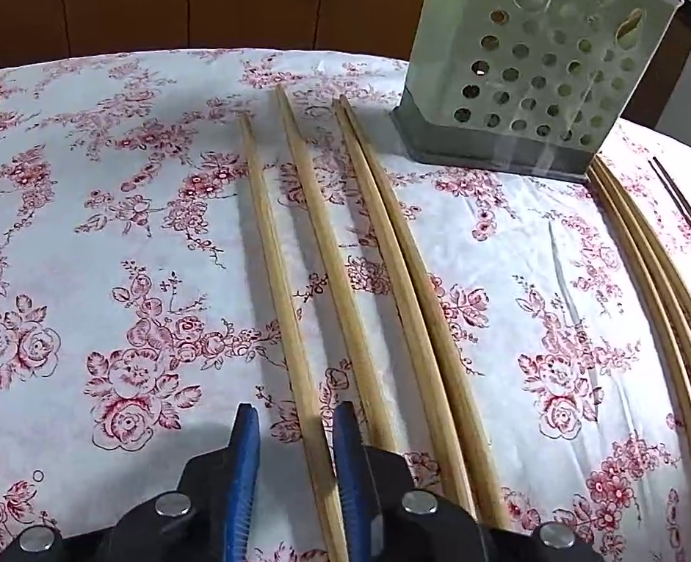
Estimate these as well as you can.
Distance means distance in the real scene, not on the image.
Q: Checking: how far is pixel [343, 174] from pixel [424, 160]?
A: roughly 4.9 centimeters
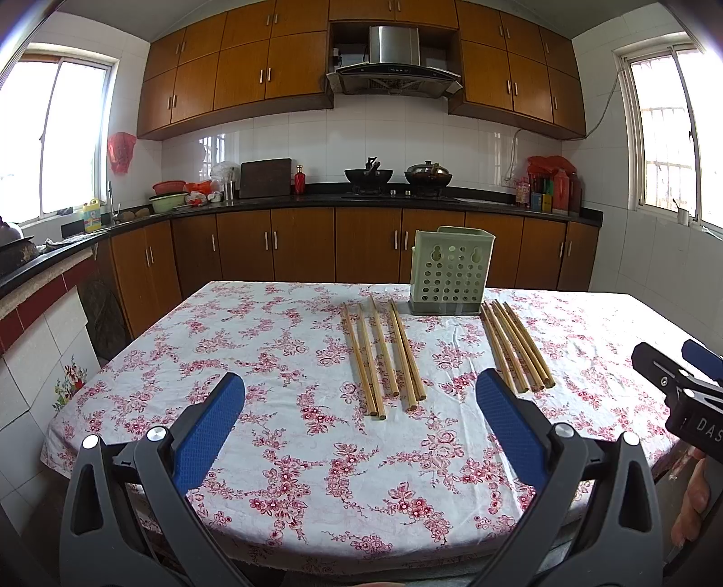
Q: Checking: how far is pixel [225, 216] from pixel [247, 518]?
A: roughly 167.9 centimeters
